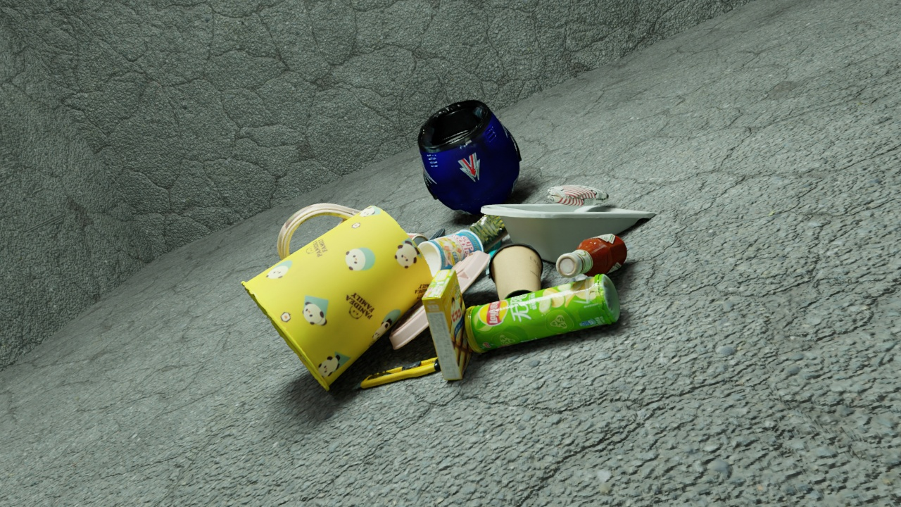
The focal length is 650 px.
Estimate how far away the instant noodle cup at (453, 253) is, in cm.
123.9
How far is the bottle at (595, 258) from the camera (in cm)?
96.2
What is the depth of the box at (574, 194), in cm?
124.9
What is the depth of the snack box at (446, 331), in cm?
94.7
